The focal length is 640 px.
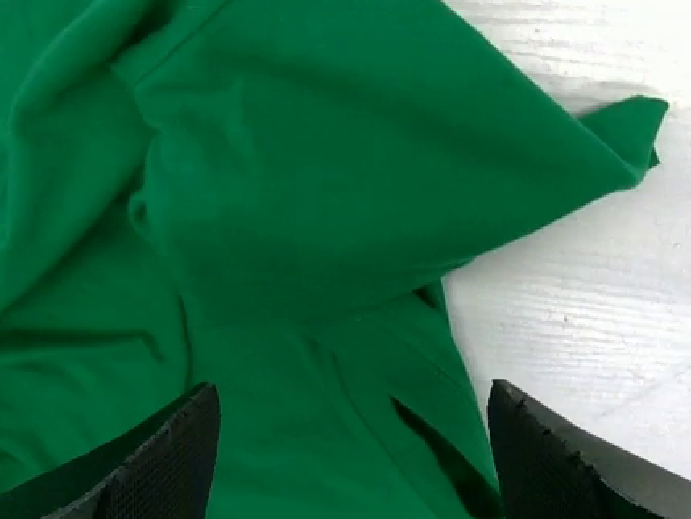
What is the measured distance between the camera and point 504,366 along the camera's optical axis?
232 mm

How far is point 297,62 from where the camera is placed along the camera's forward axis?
178mm

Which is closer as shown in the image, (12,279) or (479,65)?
(479,65)

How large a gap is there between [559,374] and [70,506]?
0.623ft

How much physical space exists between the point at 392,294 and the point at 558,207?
0.061 metres

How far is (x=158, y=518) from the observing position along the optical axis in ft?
0.328

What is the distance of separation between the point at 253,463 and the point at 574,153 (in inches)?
6.79

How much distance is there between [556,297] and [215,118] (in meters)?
0.130

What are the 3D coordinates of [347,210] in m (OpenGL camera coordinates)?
(0.001, 0.014, -0.188)

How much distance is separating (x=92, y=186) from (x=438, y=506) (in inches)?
6.70

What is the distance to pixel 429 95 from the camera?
0.173 m

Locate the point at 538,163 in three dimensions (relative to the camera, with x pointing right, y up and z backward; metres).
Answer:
(0.053, 0.026, -0.174)

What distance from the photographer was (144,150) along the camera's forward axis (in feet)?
0.652

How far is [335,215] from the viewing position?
18.9cm

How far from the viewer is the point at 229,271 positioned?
19.8 centimetres

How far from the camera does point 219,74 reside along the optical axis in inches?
7.24

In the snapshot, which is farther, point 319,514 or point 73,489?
point 319,514

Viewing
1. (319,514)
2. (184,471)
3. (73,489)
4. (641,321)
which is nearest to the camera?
(73,489)

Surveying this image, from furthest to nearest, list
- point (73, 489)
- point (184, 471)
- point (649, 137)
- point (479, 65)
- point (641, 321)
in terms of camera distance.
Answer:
point (641, 321) > point (649, 137) > point (479, 65) > point (184, 471) > point (73, 489)

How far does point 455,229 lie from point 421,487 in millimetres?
112

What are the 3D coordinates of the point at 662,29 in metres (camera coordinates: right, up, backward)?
(0.099, 0.071, -0.199)

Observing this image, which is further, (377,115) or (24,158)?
(24,158)

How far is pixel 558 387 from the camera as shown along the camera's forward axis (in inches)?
9.05
